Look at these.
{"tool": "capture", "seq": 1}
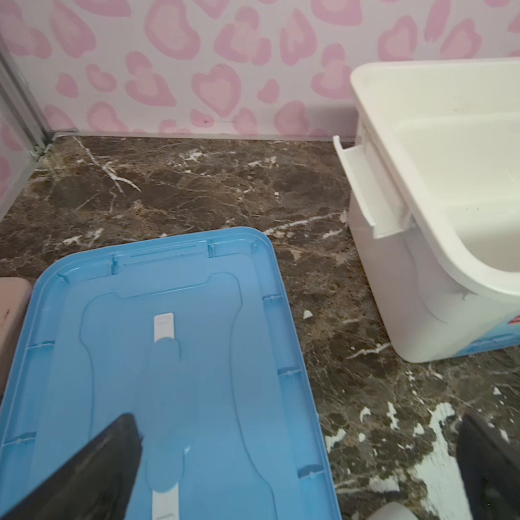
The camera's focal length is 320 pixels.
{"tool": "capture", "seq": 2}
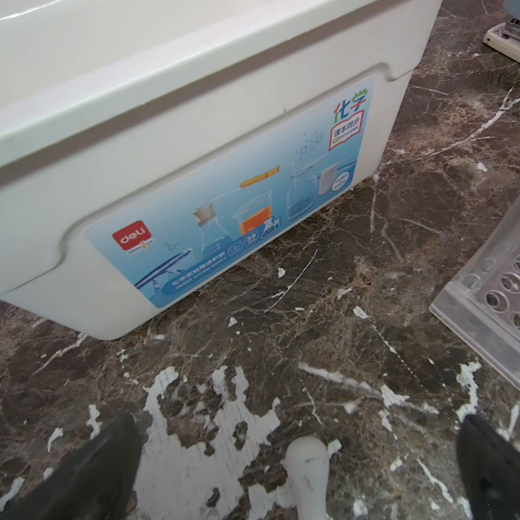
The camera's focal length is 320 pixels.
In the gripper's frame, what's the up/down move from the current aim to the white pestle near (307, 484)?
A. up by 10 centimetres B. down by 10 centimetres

B

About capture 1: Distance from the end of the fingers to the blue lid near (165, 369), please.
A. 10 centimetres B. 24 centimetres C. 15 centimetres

B

